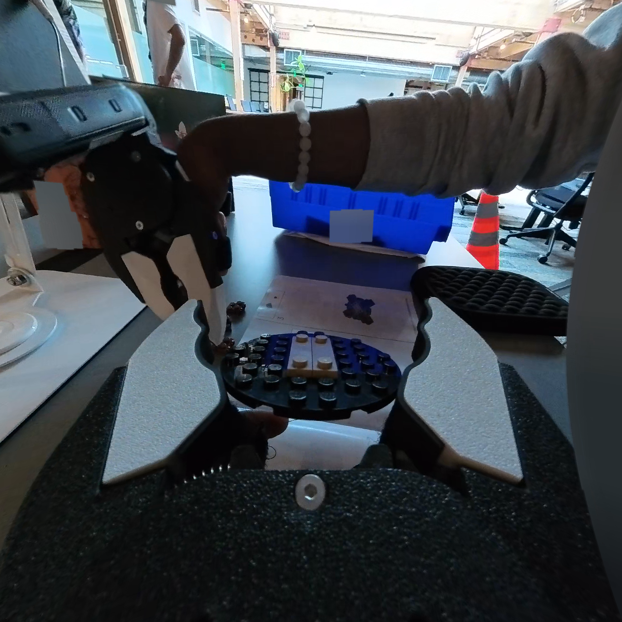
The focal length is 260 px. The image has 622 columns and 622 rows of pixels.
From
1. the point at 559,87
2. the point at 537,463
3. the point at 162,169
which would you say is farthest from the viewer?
the point at 559,87

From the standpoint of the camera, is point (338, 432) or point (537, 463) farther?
point (338, 432)

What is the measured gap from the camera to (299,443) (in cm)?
16.9

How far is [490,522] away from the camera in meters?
0.049

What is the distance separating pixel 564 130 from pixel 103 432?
0.369 metres

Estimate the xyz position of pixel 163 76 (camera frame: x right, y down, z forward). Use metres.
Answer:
(-0.657, -1.044, 1.162)

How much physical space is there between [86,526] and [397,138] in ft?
1.020

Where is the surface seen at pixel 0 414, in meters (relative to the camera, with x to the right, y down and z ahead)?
(-0.197, 0.066, 0.166)

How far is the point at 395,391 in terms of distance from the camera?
100 millimetres

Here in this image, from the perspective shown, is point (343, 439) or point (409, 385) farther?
point (343, 439)

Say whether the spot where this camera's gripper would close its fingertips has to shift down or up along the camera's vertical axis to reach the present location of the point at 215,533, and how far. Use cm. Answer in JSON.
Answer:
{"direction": "down", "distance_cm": 4.7}

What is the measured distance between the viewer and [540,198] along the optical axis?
2297 mm

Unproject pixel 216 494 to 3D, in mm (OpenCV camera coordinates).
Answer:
(-18, 35, 49)

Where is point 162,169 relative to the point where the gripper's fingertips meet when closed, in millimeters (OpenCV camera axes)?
(-96, -82, 24)

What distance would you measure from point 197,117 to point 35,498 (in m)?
0.514

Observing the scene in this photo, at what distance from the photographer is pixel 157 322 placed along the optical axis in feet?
0.830

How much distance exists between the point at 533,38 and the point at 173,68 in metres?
7.021

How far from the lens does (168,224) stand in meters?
0.184

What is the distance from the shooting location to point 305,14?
4.962 meters

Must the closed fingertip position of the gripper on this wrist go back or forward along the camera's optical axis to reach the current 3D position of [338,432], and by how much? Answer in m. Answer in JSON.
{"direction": "forward", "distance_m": 0.033}

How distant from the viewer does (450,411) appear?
0.224 feet

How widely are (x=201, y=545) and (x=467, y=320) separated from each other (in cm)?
30.7

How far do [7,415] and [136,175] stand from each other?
0.174 m

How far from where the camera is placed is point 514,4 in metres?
4.019

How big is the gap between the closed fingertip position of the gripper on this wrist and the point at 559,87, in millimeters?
281

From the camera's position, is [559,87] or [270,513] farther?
[559,87]

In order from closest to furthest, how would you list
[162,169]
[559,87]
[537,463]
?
[537,463]
[162,169]
[559,87]
